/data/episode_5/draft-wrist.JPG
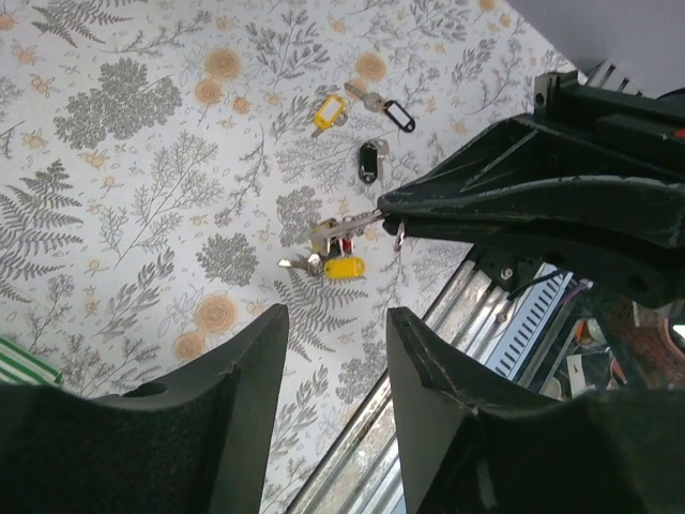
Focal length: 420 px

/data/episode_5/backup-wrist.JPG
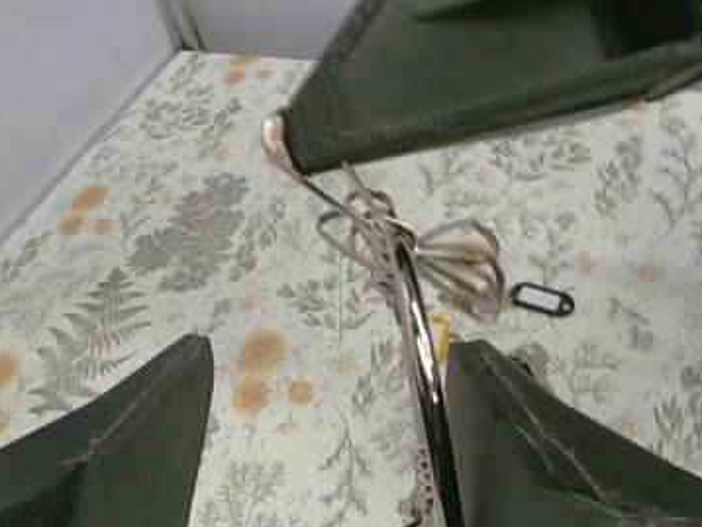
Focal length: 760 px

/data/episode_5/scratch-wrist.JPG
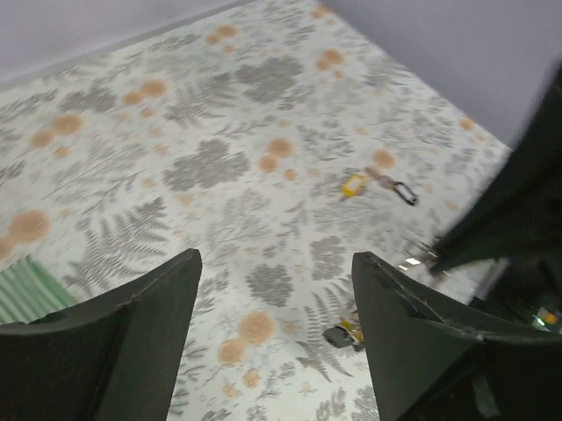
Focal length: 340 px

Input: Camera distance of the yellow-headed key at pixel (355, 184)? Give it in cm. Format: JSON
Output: {"value_cm": 54.7}
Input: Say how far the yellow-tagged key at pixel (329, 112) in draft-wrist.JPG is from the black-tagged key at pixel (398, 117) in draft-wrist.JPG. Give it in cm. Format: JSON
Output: {"value_cm": 8.9}
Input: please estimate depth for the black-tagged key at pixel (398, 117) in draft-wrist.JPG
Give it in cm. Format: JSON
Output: {"value_cm": 51.9}
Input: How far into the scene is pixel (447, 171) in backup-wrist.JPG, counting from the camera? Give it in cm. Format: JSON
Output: {"value_cm": 69.7}
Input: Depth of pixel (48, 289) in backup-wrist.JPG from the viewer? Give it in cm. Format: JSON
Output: {"value_cm": 70.3}
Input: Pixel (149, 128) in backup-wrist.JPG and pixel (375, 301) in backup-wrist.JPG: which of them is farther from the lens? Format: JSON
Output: {"value": "pixel (149, 128) in backup-wrist.JPG"}
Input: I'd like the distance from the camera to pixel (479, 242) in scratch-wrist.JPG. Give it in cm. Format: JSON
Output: {"value_cm": 19.1}
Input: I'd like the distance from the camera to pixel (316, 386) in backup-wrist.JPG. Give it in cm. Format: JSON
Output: {"value_cm": 56.7}
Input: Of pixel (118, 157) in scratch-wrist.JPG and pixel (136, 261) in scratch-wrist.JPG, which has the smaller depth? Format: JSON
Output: {"value": "pixel (136, 261) in scratch-wrist.JPG"}
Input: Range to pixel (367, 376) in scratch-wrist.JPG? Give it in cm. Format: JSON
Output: {"value_cm": 41.7}
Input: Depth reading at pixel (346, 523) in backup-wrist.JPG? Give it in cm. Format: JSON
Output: {"value_cm": 49.1}
